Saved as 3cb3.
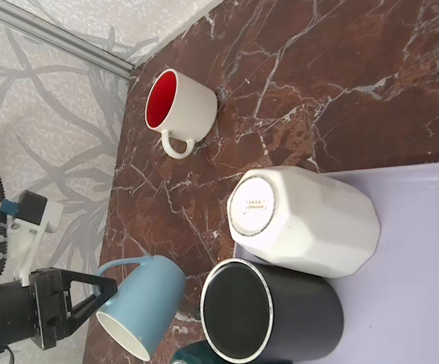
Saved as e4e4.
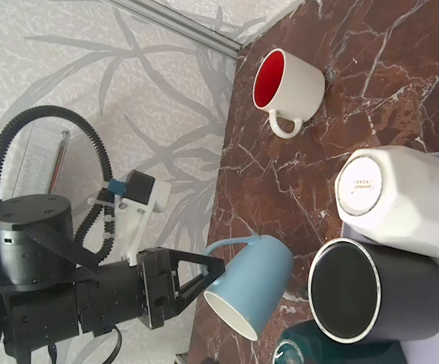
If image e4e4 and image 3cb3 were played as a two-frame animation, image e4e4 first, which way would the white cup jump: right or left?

Left

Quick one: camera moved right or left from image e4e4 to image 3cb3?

Right

